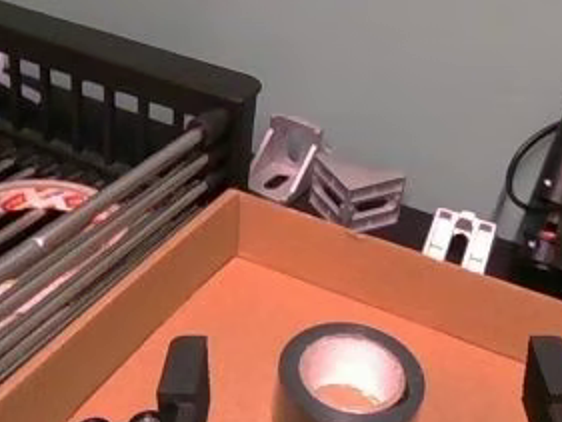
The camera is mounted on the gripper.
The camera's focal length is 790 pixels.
### If I'm looking through this camera, how far away is point 477,349 in meters?
0.379m

### Point 215,5 to point 429,9, how far in meters?
0.146m

### Estimate depth: point 265,353. Answer in meters.
0.366m

### How far off is point 265,353 from point 269,229 in meters?
0.070m

